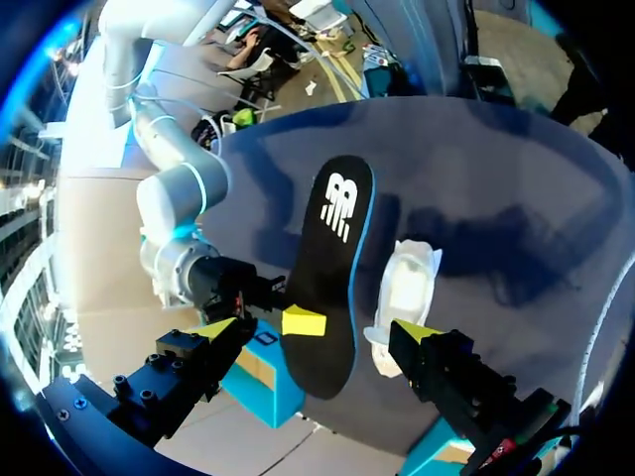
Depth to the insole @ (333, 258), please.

0.180 m

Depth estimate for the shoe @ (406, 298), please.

0.361 m

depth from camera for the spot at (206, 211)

0.826 m

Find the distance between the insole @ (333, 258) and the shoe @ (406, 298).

0.255 m

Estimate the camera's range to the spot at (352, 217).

0.174 m

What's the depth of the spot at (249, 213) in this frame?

0.649 m

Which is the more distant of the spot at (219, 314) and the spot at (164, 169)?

The spot at (164, 169)

